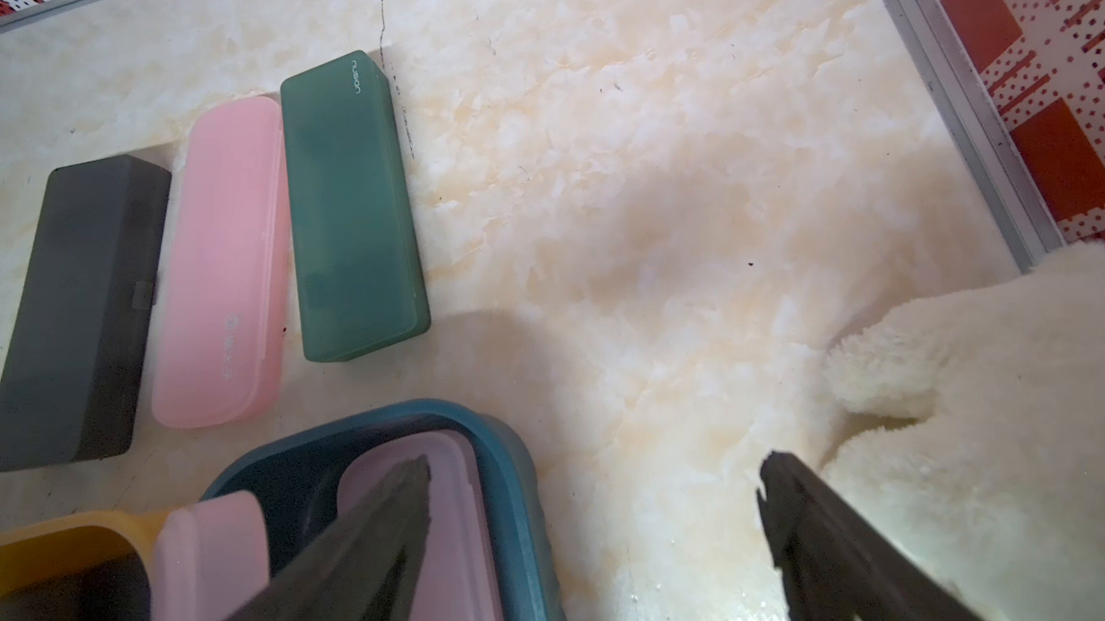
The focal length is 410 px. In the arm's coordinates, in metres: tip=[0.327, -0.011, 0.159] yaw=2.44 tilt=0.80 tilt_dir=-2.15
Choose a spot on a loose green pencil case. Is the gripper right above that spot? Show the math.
Loose green pencil case: pixel (352, 207)
Going straight down, the gripper lands at: (631, 445)
Error right in the image ≈ -0.183 m
Error up in the image ≈ 0.136 m
Image right, in the arm's axes = (cos(yaw), sin(yaw)) = (cos(2.44), sin(2.44)) = (-0.764, 0.645)
Image up, in the arm's axes = (-sin(yaw), cos(yaw)) = (-0.645, -0.764)
Move = error right × image right + error up × image up = -0.183 × (-0.764, 0.645) + 0.136 × (-0.645, -0.764) = (0.052, -0.222) m
Goal = tip + move = (0.327, -0.011) + (0.052, -0.222) = (0.379, -0.233) m
Distance to move = √(0.052² + (-0.222)²) = 0.228 m
Lined up (within 0.02 m)? 0.228 ≥ 0.02, so no
